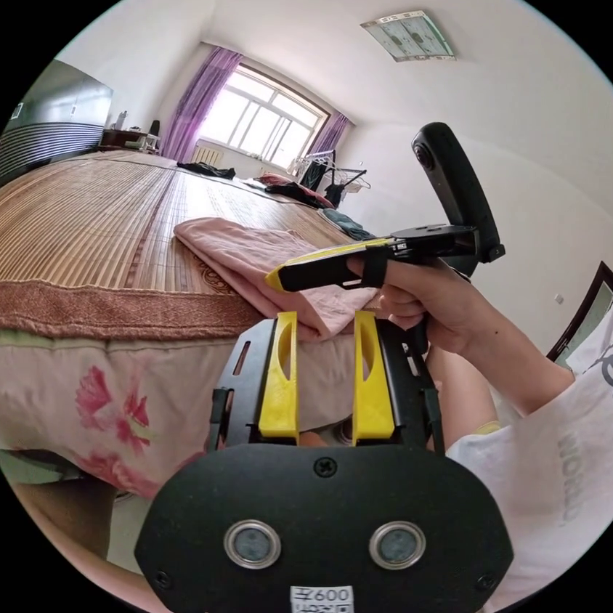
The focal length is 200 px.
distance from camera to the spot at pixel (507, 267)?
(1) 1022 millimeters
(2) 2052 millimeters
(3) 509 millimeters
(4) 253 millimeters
(2) 2052 millimeters
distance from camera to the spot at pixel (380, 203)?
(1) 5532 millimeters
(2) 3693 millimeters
(2) 3693 millimeters
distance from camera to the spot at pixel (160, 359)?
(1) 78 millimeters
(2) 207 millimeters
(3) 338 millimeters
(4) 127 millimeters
(2) 207 millimeters
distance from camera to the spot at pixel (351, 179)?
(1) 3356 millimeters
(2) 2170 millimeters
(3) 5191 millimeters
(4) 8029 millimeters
(1) 3356 millimeters
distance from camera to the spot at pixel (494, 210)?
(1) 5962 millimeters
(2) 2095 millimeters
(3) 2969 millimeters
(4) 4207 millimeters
(2) 2095 millimeters
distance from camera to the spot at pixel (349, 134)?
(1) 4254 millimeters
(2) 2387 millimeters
(1) 4254 millimeters
